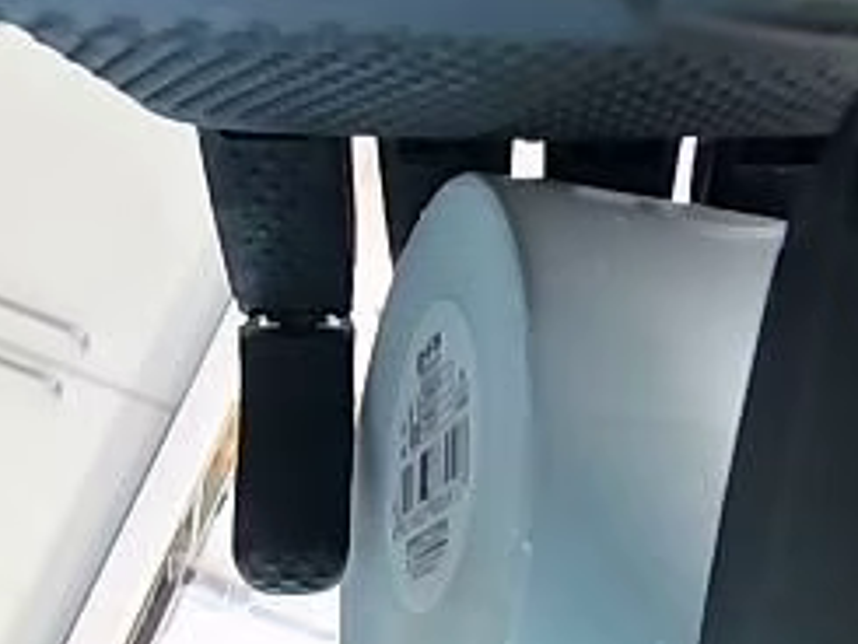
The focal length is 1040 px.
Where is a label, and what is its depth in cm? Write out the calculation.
Location: (432, 407)
Edges: (432, 306), (432, 603)
Size in the image = 603 - 306 = 297 px
True size ~ 3.1 cm
Depth = focal length * true size / size in the image = 1040 * 3.1 / 297 = 10.9 cm
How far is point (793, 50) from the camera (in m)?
0.08
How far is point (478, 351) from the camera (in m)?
0.10
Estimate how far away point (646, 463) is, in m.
0.08
